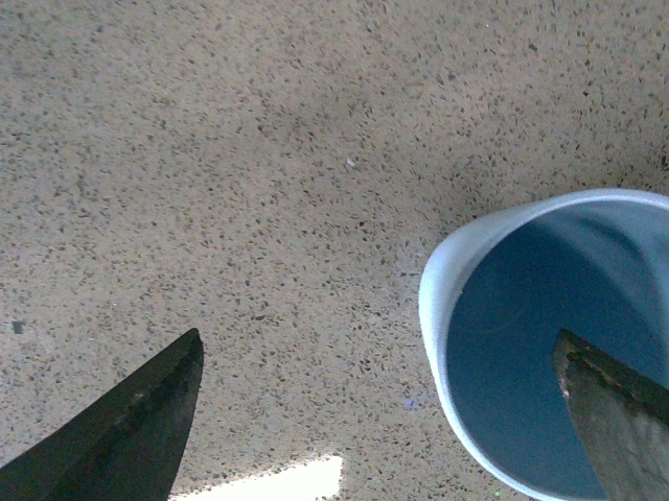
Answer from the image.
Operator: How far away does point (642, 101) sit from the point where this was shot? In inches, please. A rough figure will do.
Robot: 7 inches
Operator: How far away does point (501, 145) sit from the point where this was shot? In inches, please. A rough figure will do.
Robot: 8 inches
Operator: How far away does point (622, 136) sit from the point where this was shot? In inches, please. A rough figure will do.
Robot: 8 inches
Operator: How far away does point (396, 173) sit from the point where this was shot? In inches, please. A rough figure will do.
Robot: 8 inches
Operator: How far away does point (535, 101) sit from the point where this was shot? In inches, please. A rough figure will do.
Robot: 8 inches
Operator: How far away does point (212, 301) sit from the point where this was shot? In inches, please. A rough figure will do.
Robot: 8 inches
